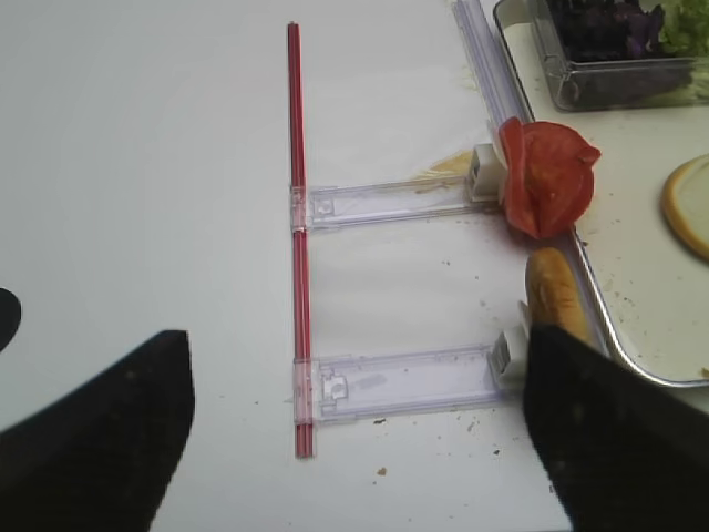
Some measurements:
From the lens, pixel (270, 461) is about 31.1 centimeters away.
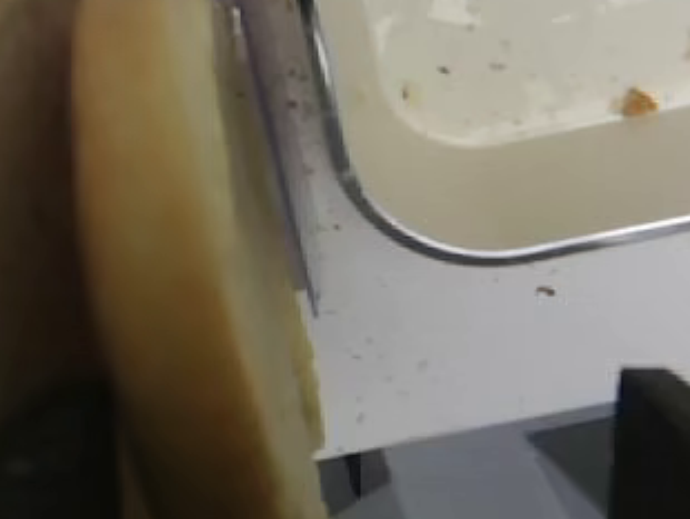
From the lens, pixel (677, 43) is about 19.2 centimeters away.
